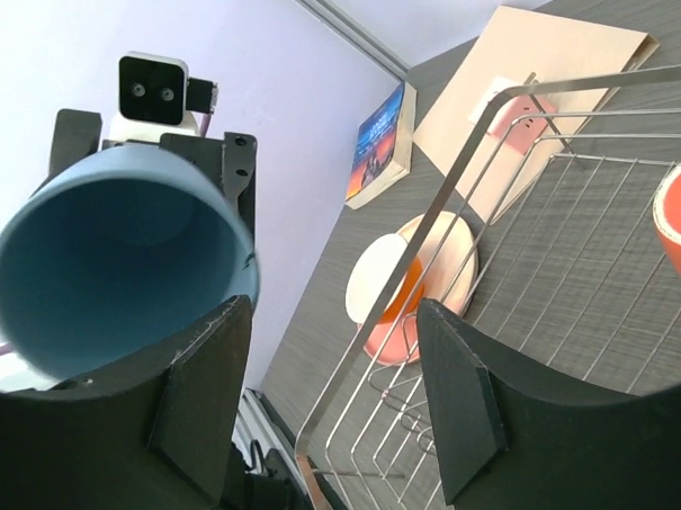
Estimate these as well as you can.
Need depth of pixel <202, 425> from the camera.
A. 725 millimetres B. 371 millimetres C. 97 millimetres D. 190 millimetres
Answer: C.
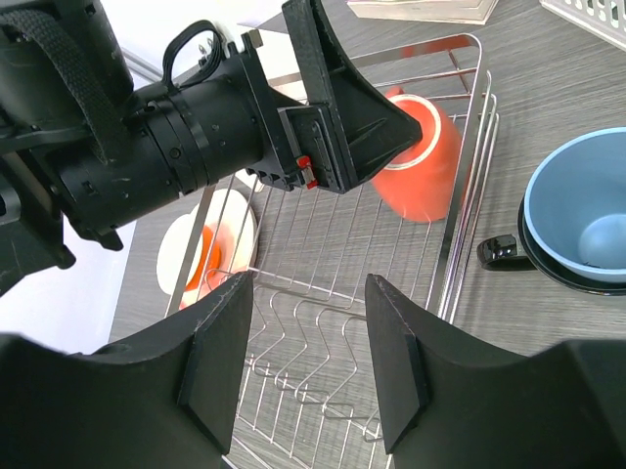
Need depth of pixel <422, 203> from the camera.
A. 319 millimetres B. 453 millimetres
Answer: A.
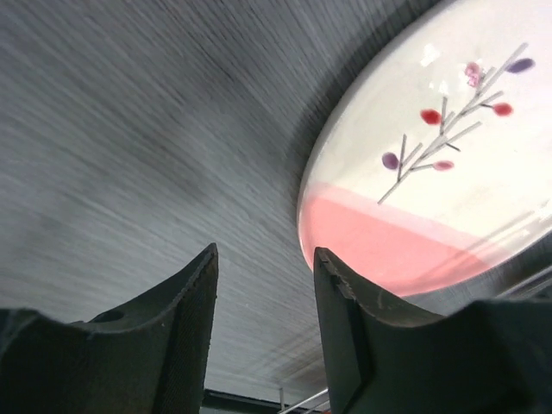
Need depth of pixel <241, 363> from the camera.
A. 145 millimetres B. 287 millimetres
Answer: B.
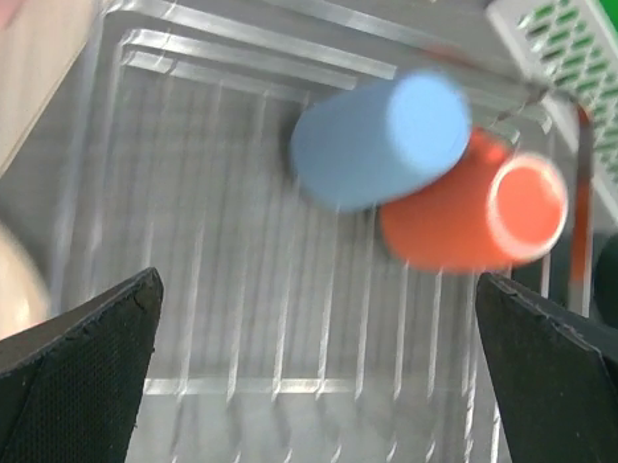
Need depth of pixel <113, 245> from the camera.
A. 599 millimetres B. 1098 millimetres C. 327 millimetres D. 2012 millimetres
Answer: C.
